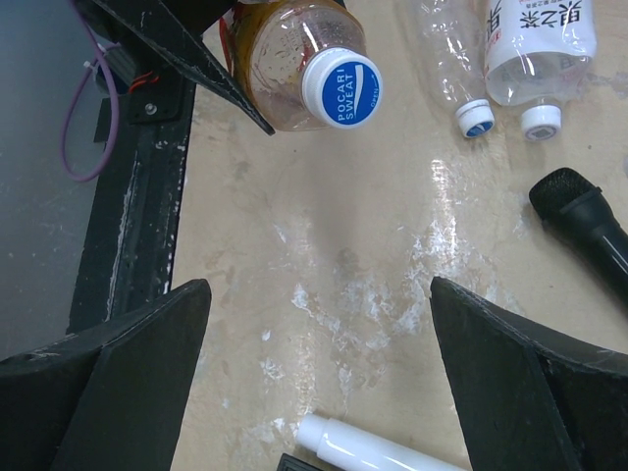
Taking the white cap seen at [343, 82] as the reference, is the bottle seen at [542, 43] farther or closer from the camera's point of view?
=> Farther.
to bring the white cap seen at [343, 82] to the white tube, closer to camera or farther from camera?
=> Farther.
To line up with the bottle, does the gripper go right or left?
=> Right.
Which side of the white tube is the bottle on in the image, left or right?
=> Right.
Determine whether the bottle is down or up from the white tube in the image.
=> Up.
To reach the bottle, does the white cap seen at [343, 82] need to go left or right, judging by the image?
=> Right.
